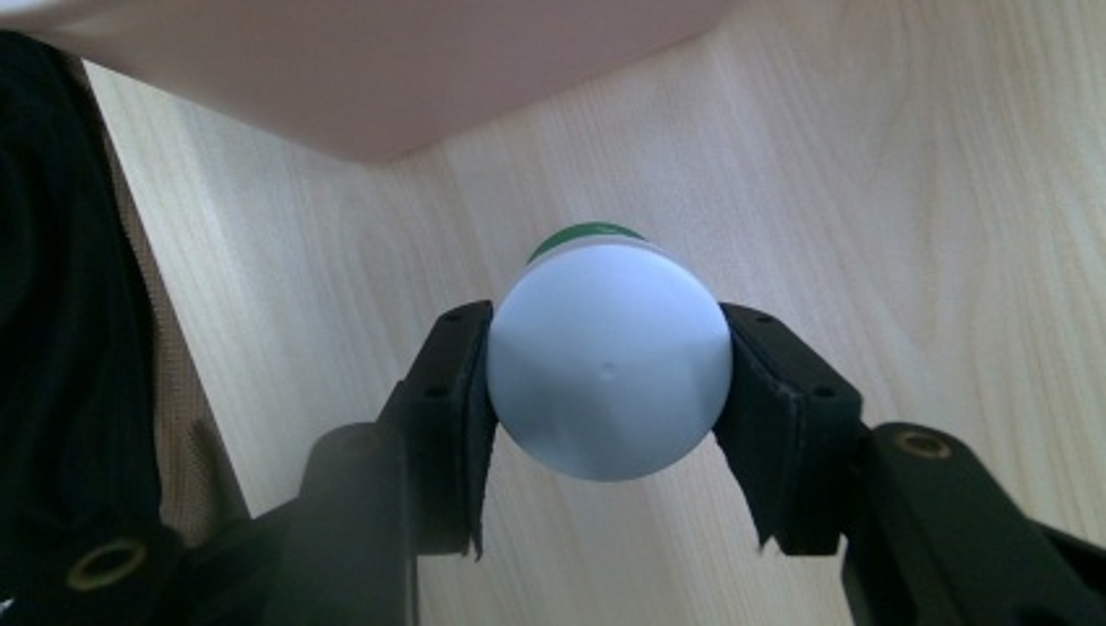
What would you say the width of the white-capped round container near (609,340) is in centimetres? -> 3.7 centimetres.
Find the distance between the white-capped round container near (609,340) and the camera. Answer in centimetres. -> 8.6 centimetres.
